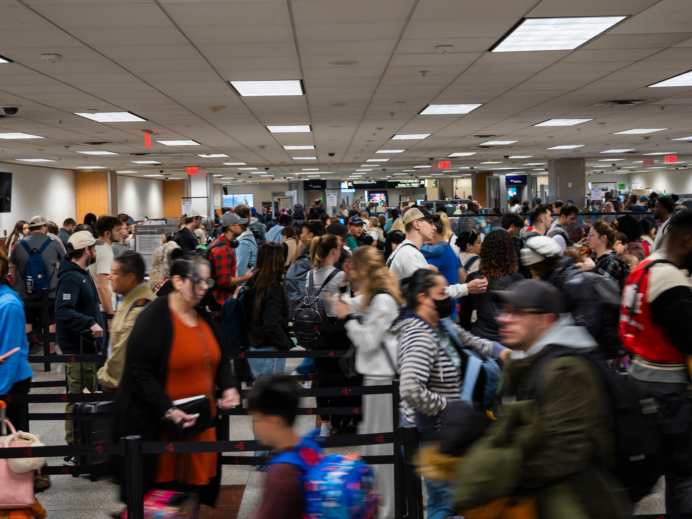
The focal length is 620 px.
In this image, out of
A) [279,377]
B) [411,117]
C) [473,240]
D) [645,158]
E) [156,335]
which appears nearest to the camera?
[279,377]

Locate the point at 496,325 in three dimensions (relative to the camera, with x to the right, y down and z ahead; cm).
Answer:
(115, 50, 477)

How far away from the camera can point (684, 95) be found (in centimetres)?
999

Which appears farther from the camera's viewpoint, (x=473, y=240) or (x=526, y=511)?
(x=473, y=240)

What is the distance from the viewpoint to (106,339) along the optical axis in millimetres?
6548

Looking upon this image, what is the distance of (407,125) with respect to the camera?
42.8 ft

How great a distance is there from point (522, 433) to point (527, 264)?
220cm

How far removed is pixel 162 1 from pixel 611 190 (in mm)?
45908

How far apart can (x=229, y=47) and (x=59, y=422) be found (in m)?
3.90

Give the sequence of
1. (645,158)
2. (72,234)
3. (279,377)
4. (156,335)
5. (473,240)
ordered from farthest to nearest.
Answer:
(645,158) > (473,240) > (72,234) > (156,335) > (279,377)

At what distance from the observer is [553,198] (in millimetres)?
26235

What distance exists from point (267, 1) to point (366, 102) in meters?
5.16

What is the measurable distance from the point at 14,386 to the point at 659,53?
23.2ft

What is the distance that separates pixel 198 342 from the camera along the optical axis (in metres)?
2.91

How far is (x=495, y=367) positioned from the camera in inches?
125

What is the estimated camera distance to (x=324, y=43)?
5.99m

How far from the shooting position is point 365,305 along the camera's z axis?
3531 mm

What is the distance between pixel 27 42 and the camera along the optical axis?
569cm

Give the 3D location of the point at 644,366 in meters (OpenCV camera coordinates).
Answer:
(1.41, 0.51, 2.96)

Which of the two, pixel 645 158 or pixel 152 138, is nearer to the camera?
pixel 152 138

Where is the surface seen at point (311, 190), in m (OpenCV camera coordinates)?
(-2.46, -4.84, 43.59)

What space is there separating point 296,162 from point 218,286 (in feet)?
60.5
